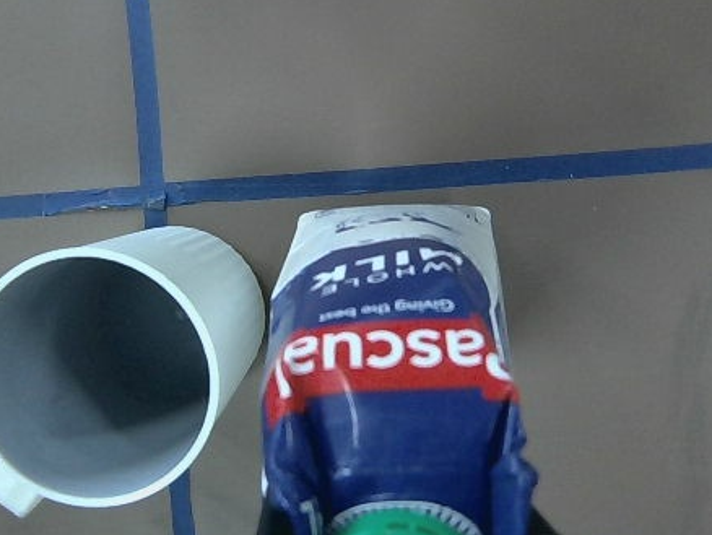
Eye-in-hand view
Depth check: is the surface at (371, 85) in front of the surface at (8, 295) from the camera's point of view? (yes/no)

no

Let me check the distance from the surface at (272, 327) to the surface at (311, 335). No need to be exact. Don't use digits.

three centimetres

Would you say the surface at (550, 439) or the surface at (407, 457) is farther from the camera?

the surface at (550, 439)

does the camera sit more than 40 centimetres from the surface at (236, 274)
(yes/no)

no

